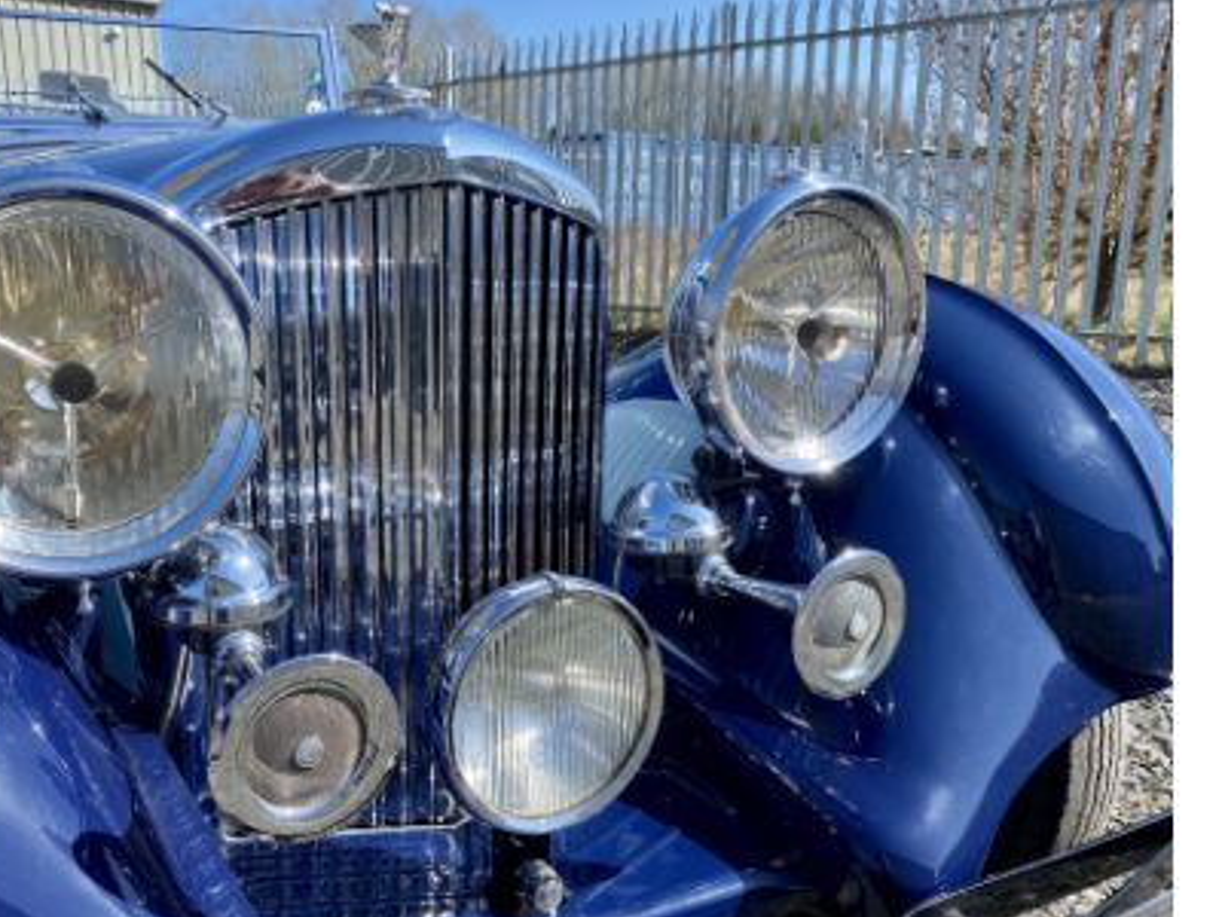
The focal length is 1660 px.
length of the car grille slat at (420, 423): 2 feet
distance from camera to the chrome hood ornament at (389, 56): 6 feet
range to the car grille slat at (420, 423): 5 feet
